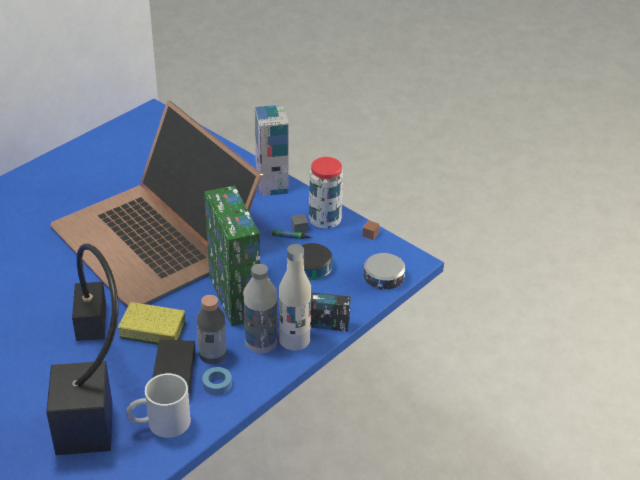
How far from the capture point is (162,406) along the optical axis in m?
1.83

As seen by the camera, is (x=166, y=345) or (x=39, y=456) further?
(x=166, y=345)

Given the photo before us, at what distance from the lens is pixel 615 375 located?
10.419ft

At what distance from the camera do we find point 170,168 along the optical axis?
2349 millimetres

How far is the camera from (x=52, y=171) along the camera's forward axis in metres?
2.48

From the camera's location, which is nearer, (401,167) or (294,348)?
(294,348)

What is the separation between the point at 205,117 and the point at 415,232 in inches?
41.35

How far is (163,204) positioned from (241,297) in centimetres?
41.6

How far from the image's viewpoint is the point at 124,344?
2.06 meters

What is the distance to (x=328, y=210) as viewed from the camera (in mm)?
2302

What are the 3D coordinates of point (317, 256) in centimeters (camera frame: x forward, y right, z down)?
(221.5, -0.5, 3.4)

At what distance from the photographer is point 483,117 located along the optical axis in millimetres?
4246

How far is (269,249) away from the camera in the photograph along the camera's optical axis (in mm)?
2283

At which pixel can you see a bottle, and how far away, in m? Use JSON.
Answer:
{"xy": [211, 331], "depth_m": 1.964}

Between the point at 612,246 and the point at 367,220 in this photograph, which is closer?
the point at 367,220

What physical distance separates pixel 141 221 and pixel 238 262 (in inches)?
16.28

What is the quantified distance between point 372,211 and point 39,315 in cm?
182.8

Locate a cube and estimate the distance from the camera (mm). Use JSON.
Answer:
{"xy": [299, 224], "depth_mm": 2306}

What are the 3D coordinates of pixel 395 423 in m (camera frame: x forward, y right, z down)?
(3.013, 0.215, 0.522)
